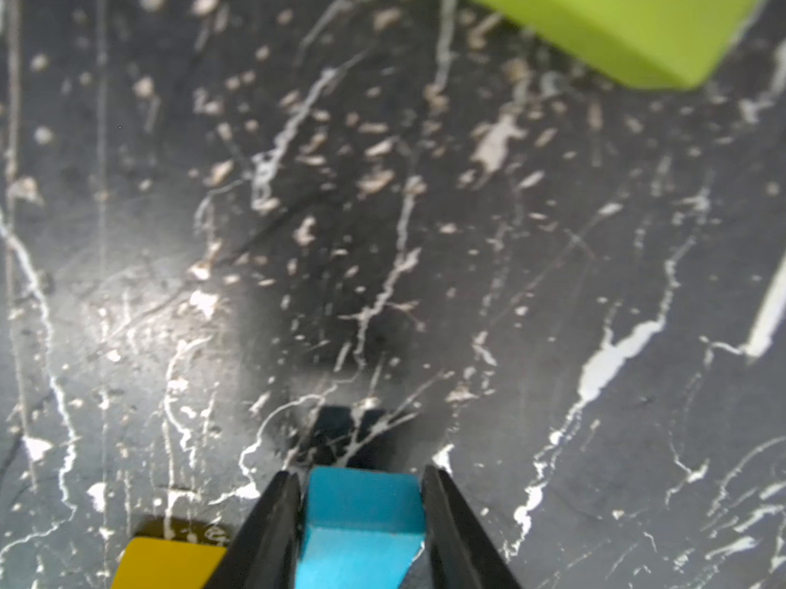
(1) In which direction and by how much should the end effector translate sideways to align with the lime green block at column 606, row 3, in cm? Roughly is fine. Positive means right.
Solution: 3
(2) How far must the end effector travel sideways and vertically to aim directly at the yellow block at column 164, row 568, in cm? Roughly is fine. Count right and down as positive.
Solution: -6, 3
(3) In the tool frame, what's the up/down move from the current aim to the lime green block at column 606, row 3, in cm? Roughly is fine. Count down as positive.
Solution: -10
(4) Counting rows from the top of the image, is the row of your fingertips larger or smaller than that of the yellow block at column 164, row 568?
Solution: smaller
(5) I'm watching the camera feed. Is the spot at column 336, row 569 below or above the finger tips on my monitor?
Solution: below
